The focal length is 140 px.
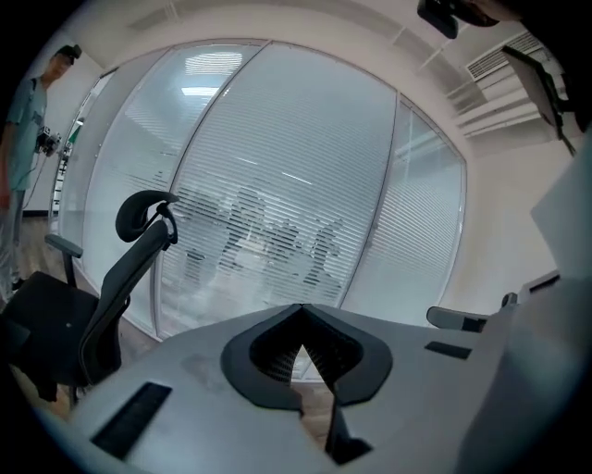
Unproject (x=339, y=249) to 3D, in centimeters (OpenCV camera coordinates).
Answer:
(20.8, 6.4, 68.1)

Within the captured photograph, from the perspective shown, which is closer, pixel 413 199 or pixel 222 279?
pixel 222 279

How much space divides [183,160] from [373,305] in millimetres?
1325

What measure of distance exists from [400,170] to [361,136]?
1.032 feet

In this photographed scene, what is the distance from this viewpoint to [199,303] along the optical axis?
59.8 centimetres

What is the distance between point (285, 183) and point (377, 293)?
798 millimetres

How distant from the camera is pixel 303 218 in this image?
0.645 metres

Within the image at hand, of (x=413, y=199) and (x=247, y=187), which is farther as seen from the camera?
(x=413, y=199)

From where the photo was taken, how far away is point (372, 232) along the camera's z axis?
2.279 feet

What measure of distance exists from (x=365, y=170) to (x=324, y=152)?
0.246 meters

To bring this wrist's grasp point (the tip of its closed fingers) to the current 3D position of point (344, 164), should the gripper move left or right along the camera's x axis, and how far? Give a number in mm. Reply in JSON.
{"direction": "right", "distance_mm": 228}

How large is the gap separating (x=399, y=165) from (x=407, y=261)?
0.606 metres

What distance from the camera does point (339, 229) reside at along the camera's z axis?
67.2cm

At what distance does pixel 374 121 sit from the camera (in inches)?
25.66

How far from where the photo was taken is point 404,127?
0.682 metres

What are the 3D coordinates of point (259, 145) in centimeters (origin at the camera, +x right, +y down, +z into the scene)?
(-18.6, -43.5, 58.5)

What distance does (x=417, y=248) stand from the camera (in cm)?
76.3

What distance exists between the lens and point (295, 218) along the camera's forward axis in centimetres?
64.0

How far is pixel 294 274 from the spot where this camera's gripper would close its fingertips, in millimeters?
564

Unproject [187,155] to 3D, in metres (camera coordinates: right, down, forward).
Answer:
(-0.560, -0.408, 0.535)

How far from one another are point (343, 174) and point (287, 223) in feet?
1.243

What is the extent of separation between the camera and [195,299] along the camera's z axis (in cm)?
59.4

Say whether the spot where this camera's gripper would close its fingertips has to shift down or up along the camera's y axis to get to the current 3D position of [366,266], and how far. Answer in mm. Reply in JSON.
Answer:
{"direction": "down", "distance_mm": 107}

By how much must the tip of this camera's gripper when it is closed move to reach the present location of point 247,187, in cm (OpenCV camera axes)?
(-24.1, -27.9, 48.7)
